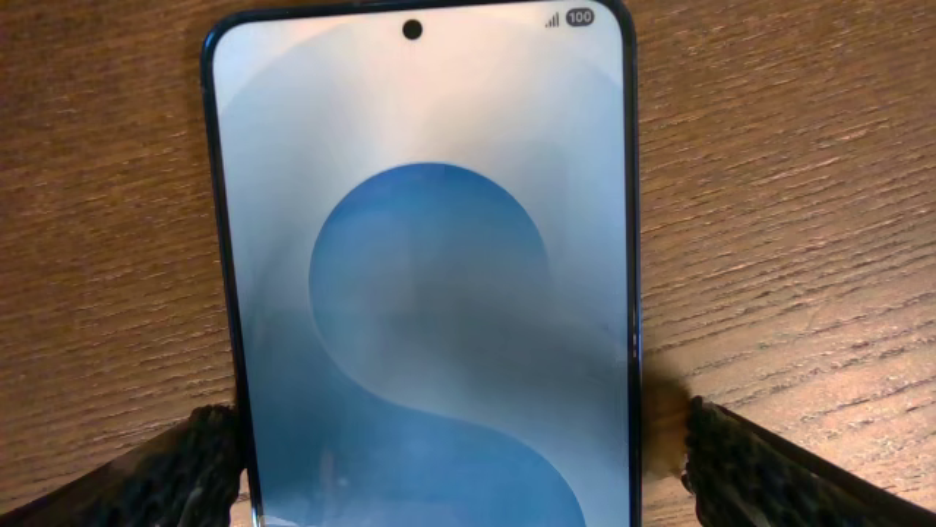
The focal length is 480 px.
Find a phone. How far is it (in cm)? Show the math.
Pixel: (424, 125)
Endpoints: (223, 268), (637, 261)
Size in pixels = √((637 − 223)² + (268 − 261)²) = 414 px
Real size ≈ 7.4 cm
Distance = focal length × real size ÷ size in pixels = 480 × 7.4 ÷ 414 = 8.6 cm
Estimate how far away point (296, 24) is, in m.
0.080
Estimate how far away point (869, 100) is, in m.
0.089
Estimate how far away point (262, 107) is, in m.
0.081
